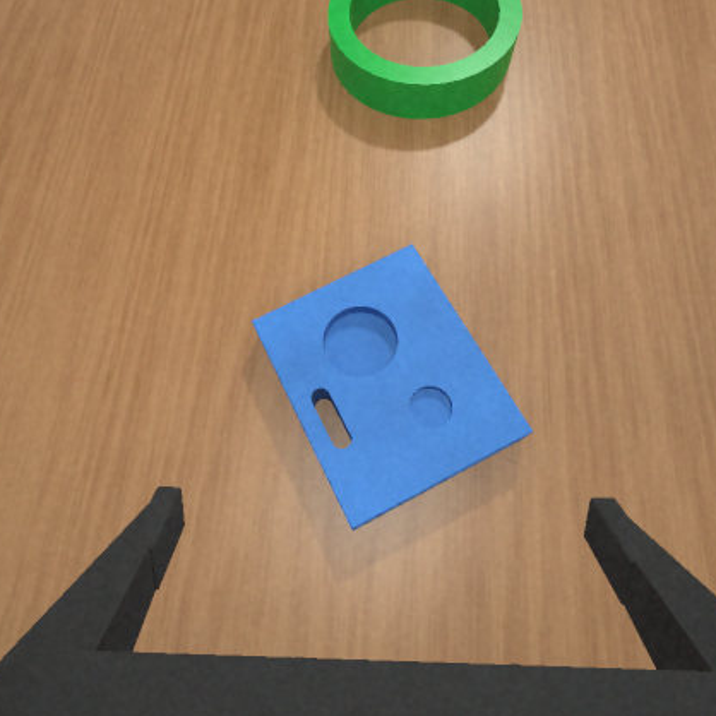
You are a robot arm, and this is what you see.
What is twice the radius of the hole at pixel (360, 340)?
about 3 centimetres
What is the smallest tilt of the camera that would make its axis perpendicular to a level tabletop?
about 18°
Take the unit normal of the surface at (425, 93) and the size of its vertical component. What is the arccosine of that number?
about 89°
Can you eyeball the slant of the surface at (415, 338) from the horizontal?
about 0°
